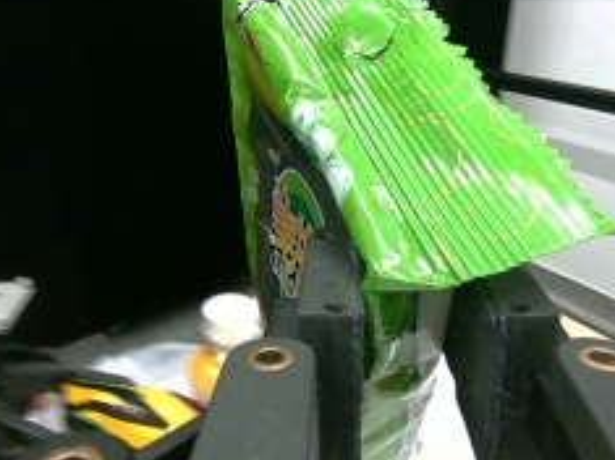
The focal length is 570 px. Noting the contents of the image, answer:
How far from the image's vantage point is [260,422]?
0.06 metres

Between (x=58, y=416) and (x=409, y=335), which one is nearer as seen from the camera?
(x=409, y=335)

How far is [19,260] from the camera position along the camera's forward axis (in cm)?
124.7

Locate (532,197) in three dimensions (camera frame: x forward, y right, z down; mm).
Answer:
(83, 34, -5)

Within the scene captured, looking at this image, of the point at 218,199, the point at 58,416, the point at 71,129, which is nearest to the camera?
the point at 58,416

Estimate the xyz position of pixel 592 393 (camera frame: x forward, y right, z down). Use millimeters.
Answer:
(61, 32, 18)

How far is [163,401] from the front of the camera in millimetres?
410

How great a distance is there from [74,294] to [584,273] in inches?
53.12

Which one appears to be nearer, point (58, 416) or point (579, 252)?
point (58, 416)

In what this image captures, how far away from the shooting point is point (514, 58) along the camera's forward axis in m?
1.57

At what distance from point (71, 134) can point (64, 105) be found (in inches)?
2.36

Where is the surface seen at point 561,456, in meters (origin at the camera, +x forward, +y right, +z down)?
(0.068, 0.031, 0.028)

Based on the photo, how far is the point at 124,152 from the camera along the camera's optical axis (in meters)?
1.27

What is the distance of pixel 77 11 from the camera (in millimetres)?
1113

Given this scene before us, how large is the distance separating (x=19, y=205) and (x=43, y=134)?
156 millimetres

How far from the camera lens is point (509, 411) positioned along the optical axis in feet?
0.25

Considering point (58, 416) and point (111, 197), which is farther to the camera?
point (111, 197)

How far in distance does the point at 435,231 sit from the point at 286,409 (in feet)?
0.12

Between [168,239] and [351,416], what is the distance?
1.36 meters

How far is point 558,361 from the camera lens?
0.07 metres

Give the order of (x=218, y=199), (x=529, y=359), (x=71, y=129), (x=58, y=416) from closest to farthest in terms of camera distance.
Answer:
(x=529, y=359) < (x=58, y=416) < (x=71, y=129) < (x=218, y=199)

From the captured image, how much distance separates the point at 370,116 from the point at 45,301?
4.478 feet

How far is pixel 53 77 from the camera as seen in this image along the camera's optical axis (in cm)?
113.6
